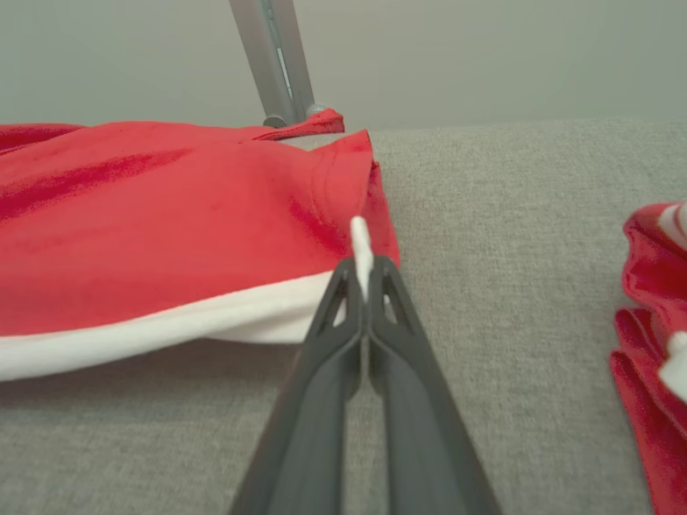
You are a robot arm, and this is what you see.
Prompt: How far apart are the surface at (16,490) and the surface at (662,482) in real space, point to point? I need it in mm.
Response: Looks like 183 mm.

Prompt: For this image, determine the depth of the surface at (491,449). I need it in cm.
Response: I'd estimate 12 cm.

